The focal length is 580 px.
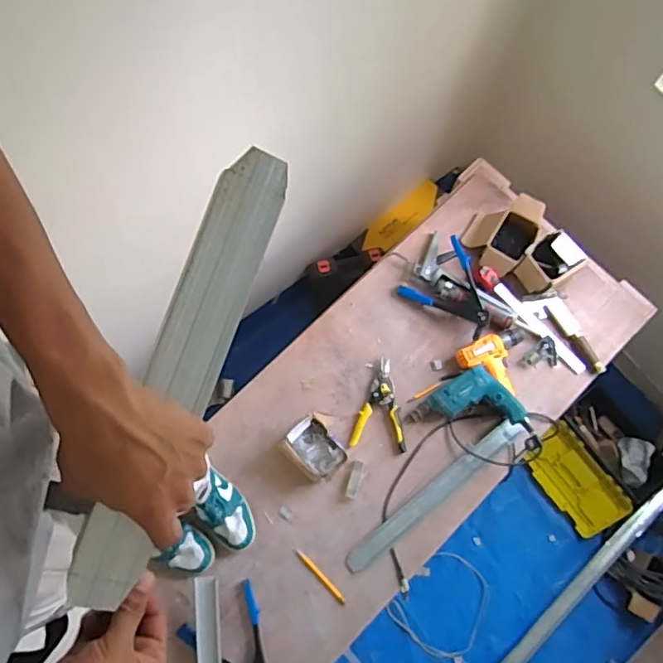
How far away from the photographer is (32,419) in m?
0.445

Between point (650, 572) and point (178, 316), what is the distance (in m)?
2.156

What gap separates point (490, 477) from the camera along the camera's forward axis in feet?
4.586

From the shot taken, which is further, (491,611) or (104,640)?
(491,611)

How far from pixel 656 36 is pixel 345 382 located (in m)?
1.234

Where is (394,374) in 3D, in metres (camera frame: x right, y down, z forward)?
(0.160, 0.109, 1.477)

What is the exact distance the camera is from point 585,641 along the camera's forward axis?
6.616 feet

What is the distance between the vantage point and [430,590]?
2.052 metres

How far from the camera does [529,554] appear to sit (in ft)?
6.848

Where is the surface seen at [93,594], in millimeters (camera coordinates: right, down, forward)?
(-166, 184, 402)

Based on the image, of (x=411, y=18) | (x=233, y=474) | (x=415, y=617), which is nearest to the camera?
(x=233, y=474)

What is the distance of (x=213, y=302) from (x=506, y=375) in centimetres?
112.9

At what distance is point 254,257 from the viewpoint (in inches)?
17.27

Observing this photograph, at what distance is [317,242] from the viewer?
206.9 cm

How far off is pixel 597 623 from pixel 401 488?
1.169 m

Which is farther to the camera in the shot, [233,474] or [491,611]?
[491,611]

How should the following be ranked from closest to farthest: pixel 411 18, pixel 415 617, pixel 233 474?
1. pixel 233 474
2. pixel 411 18
3. pixel 415 617

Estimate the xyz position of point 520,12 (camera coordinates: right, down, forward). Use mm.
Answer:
(500, -847, 1528)

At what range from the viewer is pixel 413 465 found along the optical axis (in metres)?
1.428

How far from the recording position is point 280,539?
4.510 ft

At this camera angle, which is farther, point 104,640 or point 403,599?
point 403,599

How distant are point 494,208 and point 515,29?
0.487 meters

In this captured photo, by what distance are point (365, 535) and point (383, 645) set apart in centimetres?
87.3
